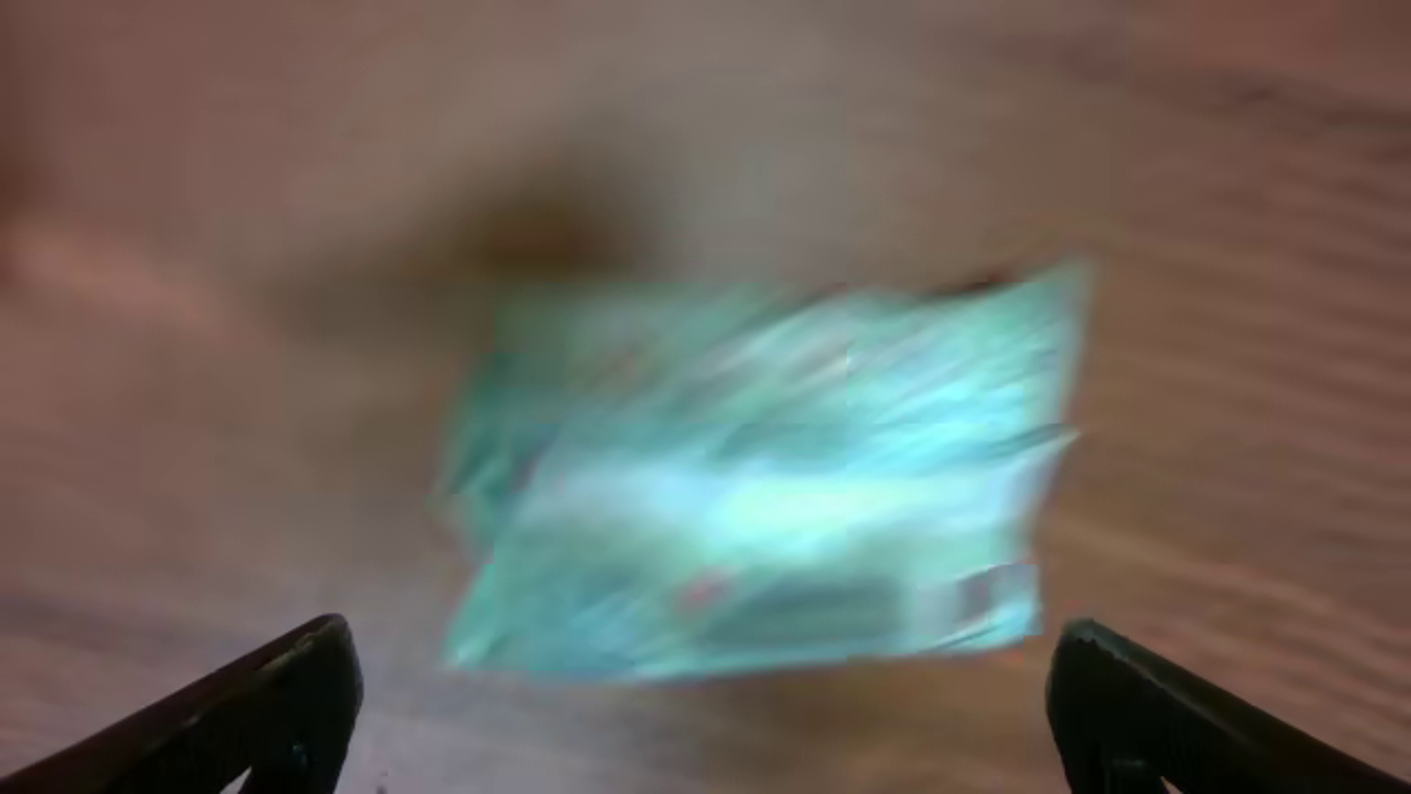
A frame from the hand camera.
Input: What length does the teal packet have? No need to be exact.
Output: about 14 cm
